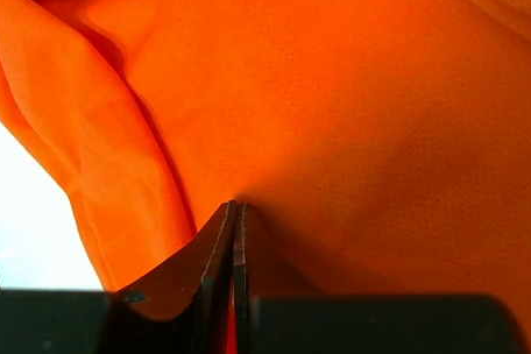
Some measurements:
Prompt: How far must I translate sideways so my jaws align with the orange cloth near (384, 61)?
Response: Right 0.036 meters

